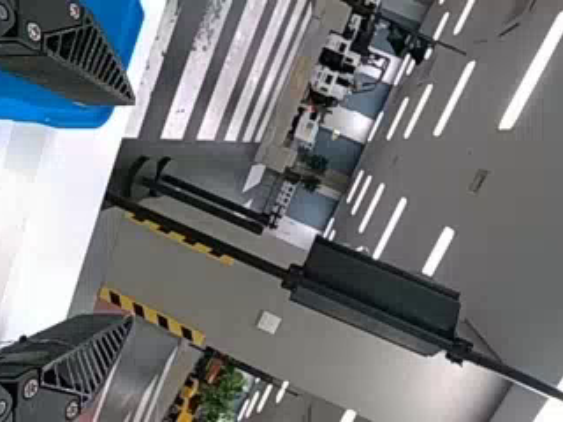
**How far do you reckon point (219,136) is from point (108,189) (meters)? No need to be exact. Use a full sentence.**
The Euclidean distance from point (219,136) to point (108,189) measures 1.7 m.

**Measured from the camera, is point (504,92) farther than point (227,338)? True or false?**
true

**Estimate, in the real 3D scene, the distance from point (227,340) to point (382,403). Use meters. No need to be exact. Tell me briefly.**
Straight-line distance, point (227,340) to point (382,403): 1.0 m.

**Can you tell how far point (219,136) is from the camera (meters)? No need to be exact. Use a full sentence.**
The camera is separated from point (219,136) by 3.7 m.

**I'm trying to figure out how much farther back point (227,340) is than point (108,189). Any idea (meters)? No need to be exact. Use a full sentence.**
Behind point (108,189), at a greater camera distance, sits point (227,340), by 0.4 m.

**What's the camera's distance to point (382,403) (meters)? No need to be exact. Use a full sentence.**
The depth at point (382,403) is 2.4 m.

